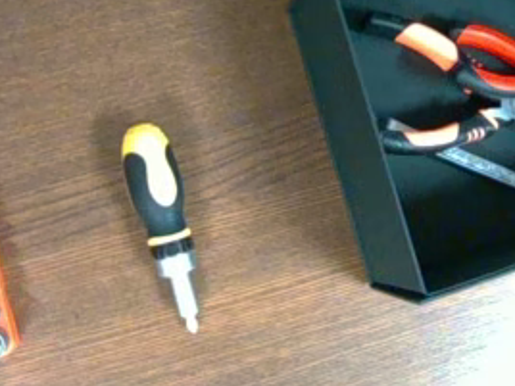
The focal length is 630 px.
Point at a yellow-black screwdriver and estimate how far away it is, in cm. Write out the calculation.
Position in the image: (150, 168)
Endpoints: (135, 125), (197, 311)
Size in the image = √((197 − 135)² + (311 − 125)²) = 196 px
Actual size ≈ 11.1 cm
Depth = focal length × actual size ÷ size in the image = 630 × 11.1 ÷ 196 = 35.7 cm
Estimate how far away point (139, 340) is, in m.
0.357
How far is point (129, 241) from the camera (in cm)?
36.2
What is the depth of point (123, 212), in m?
0.364
